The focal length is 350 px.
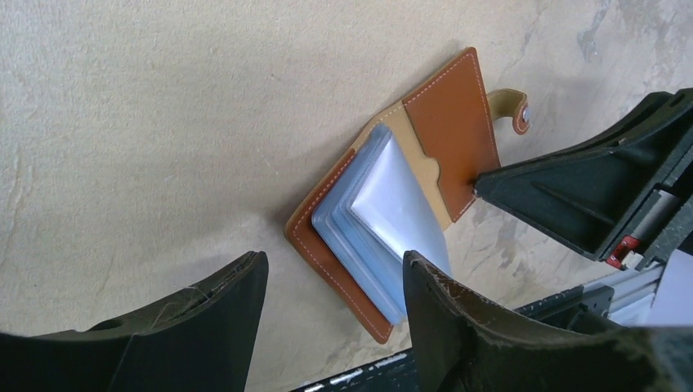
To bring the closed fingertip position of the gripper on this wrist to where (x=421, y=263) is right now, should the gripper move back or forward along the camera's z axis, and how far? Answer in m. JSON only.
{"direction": "back", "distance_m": 0.026}

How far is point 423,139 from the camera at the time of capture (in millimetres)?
209

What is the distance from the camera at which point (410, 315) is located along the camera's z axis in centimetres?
12.8

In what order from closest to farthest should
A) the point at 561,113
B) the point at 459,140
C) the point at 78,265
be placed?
the point at 78,265 → the point at 459,140 → the point at 561,113

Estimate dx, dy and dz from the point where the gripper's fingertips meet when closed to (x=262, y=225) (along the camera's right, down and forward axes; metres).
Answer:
(-0.037, -0.012, 0.028)

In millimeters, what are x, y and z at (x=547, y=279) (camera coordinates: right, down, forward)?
(205, 84, 364)

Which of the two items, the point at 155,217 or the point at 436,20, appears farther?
the point at 436,20

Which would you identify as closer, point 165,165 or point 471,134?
point 165,165

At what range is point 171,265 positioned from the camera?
0.158 meters

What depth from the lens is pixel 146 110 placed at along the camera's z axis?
136 millimetres

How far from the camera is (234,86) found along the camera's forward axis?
0.496 feet

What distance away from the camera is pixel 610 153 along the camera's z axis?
190mm

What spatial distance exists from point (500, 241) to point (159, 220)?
0.840 feet

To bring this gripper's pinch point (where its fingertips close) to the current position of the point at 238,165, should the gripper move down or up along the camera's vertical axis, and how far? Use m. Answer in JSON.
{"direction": "up", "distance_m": 0.041}

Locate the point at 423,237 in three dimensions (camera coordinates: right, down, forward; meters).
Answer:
(0.041, 0.021, 0.199)

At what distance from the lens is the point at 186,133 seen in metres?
0.146

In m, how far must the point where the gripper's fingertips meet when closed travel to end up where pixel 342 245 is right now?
0.031

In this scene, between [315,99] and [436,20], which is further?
[436,20]

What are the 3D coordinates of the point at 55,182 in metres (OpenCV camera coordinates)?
(-0.109, -0.006, 0.128)

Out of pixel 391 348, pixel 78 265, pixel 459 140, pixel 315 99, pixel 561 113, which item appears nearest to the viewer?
pixel 78 265

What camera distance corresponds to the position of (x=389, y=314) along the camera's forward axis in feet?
0.666

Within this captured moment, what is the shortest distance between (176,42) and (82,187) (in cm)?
6.6

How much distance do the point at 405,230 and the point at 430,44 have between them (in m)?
0.108

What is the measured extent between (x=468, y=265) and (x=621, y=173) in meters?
0.124

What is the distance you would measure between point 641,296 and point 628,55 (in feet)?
1.292

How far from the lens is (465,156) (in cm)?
23.3

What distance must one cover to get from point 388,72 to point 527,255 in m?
0.233
